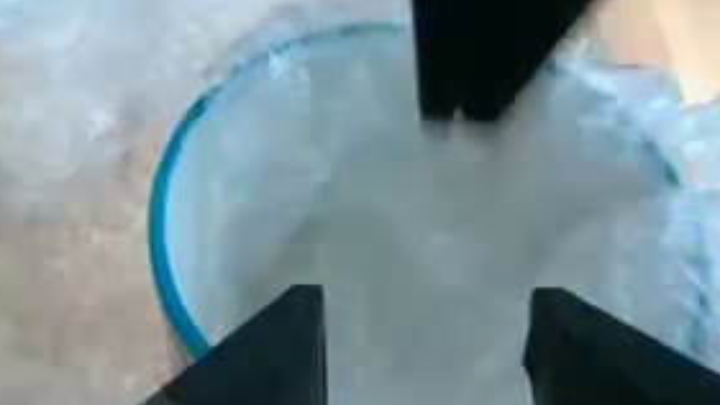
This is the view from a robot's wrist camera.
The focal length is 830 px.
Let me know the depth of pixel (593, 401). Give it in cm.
8.4

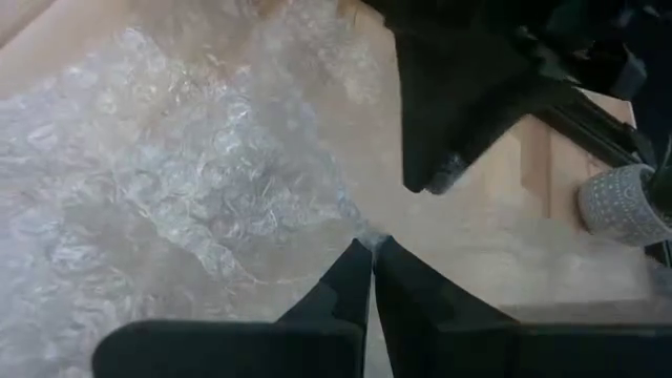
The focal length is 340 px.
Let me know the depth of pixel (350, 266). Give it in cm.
8.1

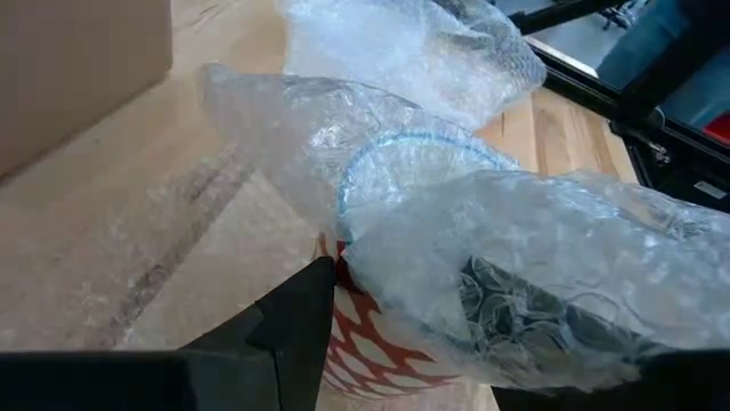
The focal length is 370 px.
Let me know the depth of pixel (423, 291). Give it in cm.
8.1

